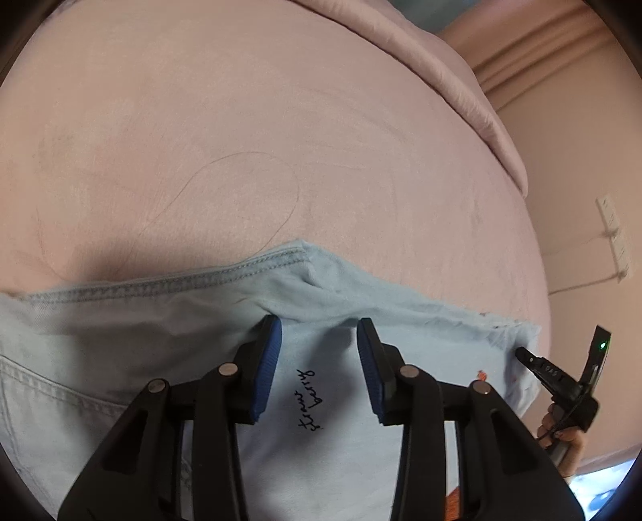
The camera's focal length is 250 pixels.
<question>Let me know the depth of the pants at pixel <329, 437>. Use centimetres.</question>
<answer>9.9 cm.</answer>
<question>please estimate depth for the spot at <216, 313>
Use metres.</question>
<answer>0.090 m.</answer>
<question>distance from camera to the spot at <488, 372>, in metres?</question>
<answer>0.195 m.</answer>
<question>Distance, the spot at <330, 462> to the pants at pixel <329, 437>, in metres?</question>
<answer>0.016 m.</answer>
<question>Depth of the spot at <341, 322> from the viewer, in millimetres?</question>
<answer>122 mm.</answer>
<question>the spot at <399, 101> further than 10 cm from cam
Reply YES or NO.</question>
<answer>YES.</answer>
